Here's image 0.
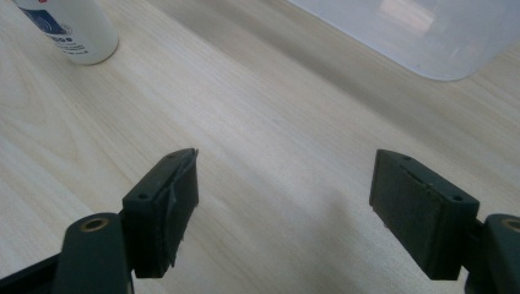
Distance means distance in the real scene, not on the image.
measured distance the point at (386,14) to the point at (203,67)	11.6 cm
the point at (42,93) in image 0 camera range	14.7 cm
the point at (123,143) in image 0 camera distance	13.5 cm
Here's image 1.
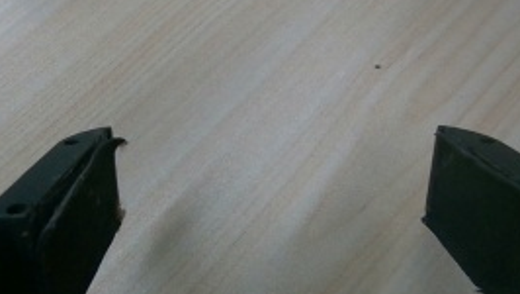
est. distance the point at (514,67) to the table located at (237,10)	9.5 cm
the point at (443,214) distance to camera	9.4 cm
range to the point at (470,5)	15.0 cm
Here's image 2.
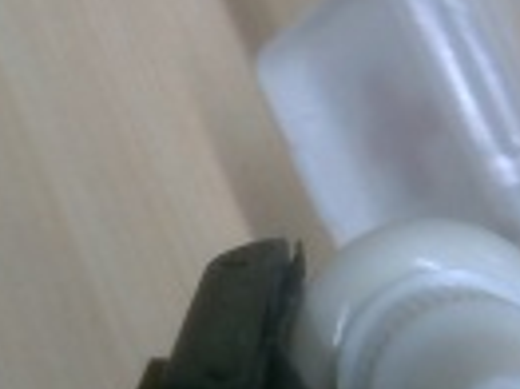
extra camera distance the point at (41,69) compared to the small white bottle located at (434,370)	18.8 cm
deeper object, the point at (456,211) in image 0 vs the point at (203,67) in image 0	the point at (203,67) in image 0
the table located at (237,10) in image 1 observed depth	15.2 cm
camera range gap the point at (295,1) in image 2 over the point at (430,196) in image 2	7.8 cm
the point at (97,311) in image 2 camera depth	25.3 cm
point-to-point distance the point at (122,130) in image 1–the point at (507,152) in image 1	10.7 cm
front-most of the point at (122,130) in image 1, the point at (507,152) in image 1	the point at (507,152) in image 1
